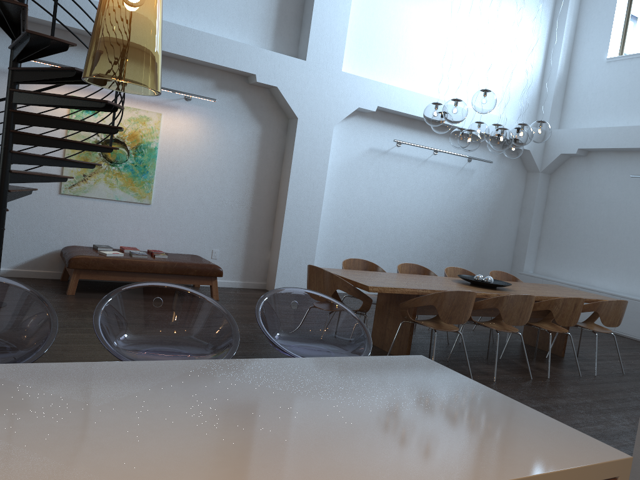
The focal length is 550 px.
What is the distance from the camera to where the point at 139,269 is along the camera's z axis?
6.48 metres

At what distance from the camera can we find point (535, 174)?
10571 millimetres

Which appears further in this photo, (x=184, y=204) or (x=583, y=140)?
(x=583, y=140)

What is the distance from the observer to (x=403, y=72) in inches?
355

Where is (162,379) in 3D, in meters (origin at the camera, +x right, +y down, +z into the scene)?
(-0.46, 0.40, 1.60)

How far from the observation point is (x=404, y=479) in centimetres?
121

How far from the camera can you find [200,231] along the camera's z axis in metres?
7.72

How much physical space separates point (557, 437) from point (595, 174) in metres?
9.43

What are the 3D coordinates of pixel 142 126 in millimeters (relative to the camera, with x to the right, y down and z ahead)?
(-2286, -1463, 7150)

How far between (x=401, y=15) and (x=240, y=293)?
16.7 feet

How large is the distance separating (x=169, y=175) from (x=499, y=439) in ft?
21.5

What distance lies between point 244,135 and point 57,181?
2.71 metres

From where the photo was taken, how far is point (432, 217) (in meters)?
9.73

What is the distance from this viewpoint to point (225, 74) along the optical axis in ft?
24.9

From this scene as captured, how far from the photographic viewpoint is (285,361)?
194cm

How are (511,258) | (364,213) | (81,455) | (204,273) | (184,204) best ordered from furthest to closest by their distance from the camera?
(511,258)
(364,213)
(184,204)
(204,273)
(81,455)

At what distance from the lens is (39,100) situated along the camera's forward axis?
5082 mm

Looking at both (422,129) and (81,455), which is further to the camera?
(422,129)

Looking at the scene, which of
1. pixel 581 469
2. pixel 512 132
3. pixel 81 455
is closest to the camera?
pixel 81 455

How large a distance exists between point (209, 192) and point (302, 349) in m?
5.61

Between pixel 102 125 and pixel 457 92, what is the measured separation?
6.39 metres

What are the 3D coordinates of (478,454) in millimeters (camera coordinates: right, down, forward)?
(397, 539, 1390)

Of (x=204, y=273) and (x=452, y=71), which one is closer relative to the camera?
(x=204, y=273)
